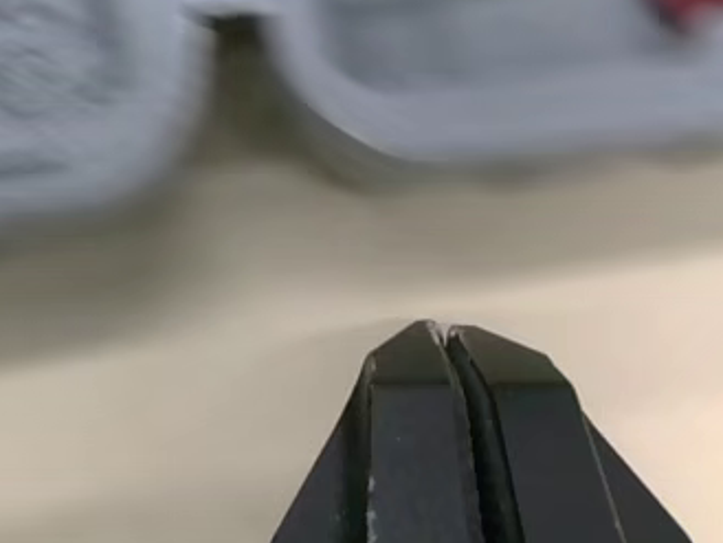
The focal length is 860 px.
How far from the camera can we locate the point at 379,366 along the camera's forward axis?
81 millimetres

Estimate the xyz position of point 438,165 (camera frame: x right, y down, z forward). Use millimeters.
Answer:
(9, -12, 101)

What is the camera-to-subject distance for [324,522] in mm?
66

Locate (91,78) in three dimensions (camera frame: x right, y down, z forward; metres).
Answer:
(-0.030, -0.021, 0.096)

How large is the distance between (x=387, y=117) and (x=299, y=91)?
1.0 centimetres

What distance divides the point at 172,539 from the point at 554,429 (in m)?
0.046

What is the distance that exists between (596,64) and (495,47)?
0.013m

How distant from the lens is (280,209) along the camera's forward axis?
0.336 feet

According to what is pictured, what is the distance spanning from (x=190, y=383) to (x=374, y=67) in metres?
0.043

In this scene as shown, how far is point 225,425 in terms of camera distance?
9.6 centimetres

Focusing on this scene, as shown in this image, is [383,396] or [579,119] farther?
[579,119]

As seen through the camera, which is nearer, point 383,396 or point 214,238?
point 383,396

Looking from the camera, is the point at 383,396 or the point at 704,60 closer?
the point at 383,396

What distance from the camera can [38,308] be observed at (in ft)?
0.315

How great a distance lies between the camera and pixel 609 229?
10.9 cm

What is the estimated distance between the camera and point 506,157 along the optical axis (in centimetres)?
10.3

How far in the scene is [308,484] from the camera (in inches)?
2.83

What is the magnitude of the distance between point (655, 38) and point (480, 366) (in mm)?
56

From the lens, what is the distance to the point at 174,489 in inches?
3.70

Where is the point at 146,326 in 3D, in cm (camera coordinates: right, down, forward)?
(-2.4, 0.6, 9.7)

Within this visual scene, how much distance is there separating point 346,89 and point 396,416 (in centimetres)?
4.4
